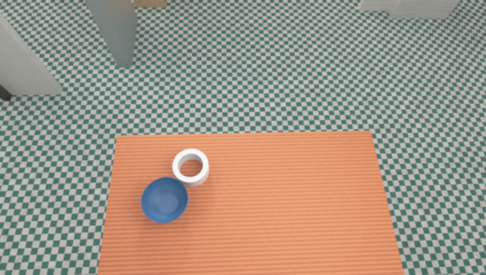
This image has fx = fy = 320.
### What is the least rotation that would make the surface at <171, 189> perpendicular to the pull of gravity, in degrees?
39°

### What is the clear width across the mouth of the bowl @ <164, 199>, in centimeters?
13.0 cm

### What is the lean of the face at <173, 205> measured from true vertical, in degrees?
89°

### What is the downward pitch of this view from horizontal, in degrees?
65°

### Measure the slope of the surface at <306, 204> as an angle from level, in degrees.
0°

